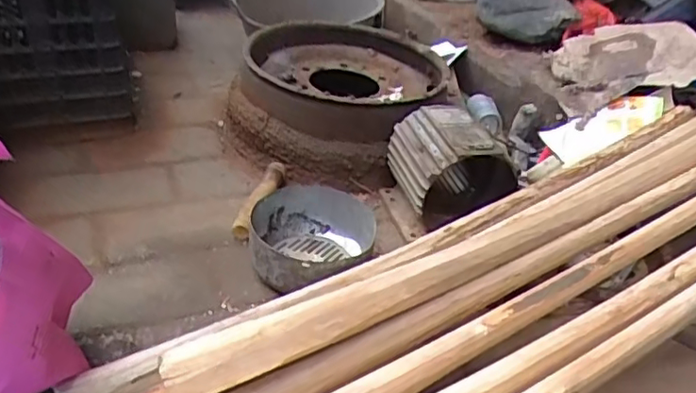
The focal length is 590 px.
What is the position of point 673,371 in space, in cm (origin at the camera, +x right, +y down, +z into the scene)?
(43.0, 23.1, 78.4)

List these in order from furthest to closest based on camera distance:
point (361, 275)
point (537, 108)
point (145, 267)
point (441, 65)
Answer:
point (441, 65), point (537, 108), point (145, 267), point (361, 275)

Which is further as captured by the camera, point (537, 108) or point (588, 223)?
point (537, 108)

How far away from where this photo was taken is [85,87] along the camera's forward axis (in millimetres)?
1074

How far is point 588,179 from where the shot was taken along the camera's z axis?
0.870 meters

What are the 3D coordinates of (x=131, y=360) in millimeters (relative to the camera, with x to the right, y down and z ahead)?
(-228, 172, 625)

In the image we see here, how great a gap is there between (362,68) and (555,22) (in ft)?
1.361

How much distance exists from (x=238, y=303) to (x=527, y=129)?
703 mm

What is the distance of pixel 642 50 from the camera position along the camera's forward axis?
3.735ft

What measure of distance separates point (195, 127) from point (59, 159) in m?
0.273

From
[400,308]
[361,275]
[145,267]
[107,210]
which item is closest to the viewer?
[400,308]

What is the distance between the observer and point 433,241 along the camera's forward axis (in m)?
0.813

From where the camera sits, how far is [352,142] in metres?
1.039

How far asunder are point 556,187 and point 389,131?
0.979 ft

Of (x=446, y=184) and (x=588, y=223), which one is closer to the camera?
(x=588, y=223)

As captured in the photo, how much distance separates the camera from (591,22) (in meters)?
1.231

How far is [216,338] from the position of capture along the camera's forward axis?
0.585 meters

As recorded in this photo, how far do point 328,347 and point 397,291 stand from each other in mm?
97

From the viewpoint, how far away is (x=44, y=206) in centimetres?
89.2

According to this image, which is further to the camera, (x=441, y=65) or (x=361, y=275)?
(x=441, y=65)

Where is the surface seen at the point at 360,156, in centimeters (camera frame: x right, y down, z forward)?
(2.2, -7.1, 104.8)

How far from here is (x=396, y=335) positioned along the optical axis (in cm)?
66.8

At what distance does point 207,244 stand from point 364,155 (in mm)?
319
